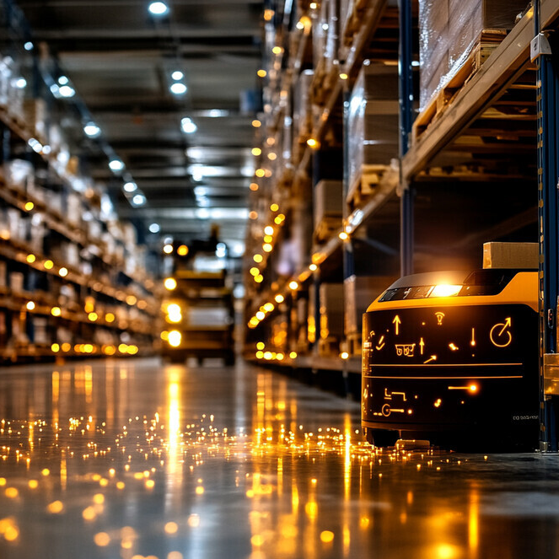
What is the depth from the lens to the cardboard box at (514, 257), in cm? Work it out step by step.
Edge pixels: (482, 255), (539, 256)
Real size parallel to the image plane ≈ 20.1 cm
Size in pixels = √((539 − 482)² + (256 − 255)²) = 57 px
Focal length ≈ 830 px
Distance = focal length × real size ÷ size in pixels = 830 × 20.1 ÷ 57 = 292.7 cm
